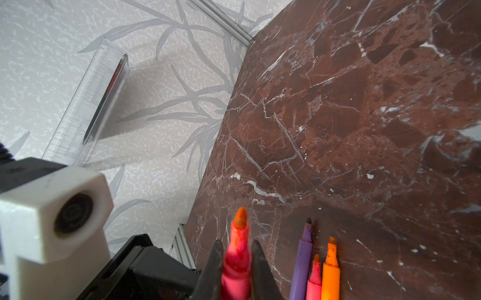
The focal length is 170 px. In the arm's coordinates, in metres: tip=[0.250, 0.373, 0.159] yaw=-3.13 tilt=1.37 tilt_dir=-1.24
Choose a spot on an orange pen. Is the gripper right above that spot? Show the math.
Orange pen: at (331, 272)
Going straight down, the gripper lands at: (232, 247)
Gap right in the image ~ -0.026 m, ignoring height (the point only appears right of the landing spot because of the viewpoint)
Gap up in the image ~ 0.001 m
Image right, in the arm's axes = (cos(yaw), sin(yaw)) = (cos(-3.13), sin(-3.13)) = (-1.000, -0.012)
Image up, in the arm's axes = (-sin(yaw), cos(yaw)) = (0.012, -1.000)
Move = gap right * image right + gap up * image up = -0.026 * (-1.000, -0.012) + 0.001 * (0.012, -1.000) = (0.026, -0.001) m
Goal = tip + move = (0.250, 0.373) + (0.026, -0.001) = (0.276, 0.372) m
Distance to move = sqrt(0.026**2 + (-0.001)**2) = 0.026 m
Lined up (within 0.02 m)? 0.026 >= 0.02, so no
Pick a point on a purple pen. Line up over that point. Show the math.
Purple pen: at (304, 248)
Going straight down, the gripper lands at: (232, 247)
Gap right in the image ~ -0.050 m, ignoring height (the point only appears right of the landing spot because of the viewpoint)
Gap up in the image ~ 0.027 m
Image right, in the arm's axes = (cos(yaw), sin(yaw)) = (cos(-3.13), sin(-3.13)) = (-1.000, -0.012)
Image up, in the arm's axes = (-sin(yaw), cos(yaw)) = (0.012, -1.000)
Move = gap right * image right + gap up * image up = -0.050 * (-1.000, -0.012) + 0.027 * (0.012, -1.000) = (0.050, -0.026) m
Goal = tip + move = (0.250, 0.373) + (0.050, -0.026) = (0.300, 0.347) m
Distance to move = sqrt(0.050**2 + (-0.026)**2) = 0.056 m
Lined up before moving (within 0.02 m)? 0.056 >= 0.02, so no
